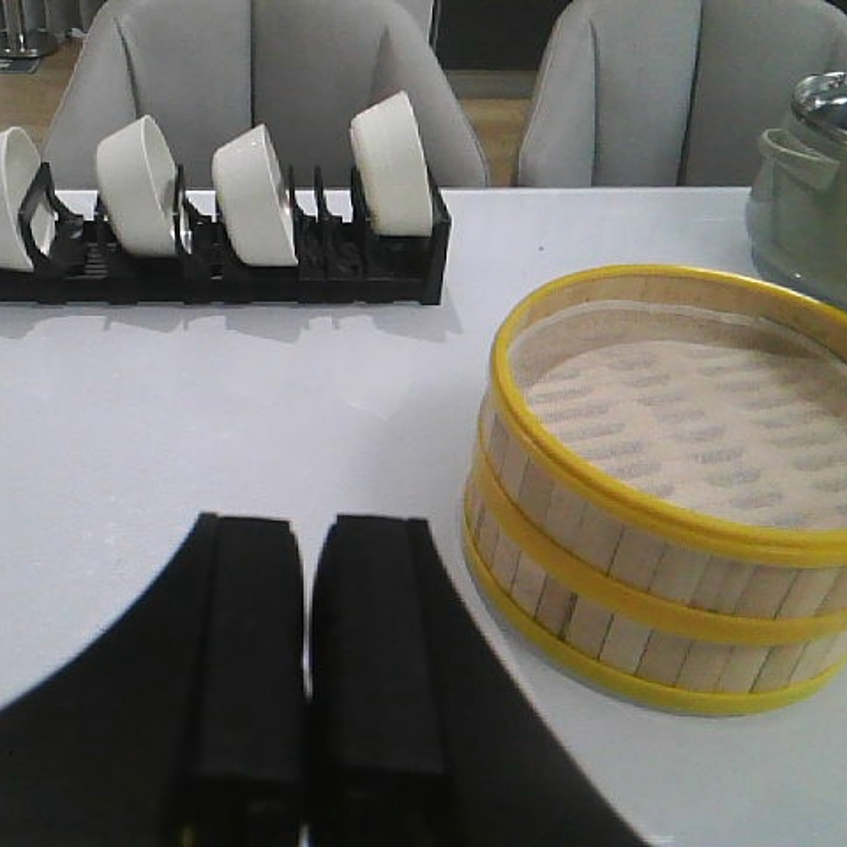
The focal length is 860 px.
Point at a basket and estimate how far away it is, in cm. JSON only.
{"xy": [671, 484], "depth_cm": 42.9}
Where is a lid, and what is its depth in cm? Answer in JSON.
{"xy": [828, 101], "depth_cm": 75.1}
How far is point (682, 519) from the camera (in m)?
0.362
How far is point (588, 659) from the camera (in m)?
0.436
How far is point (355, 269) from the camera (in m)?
0.738
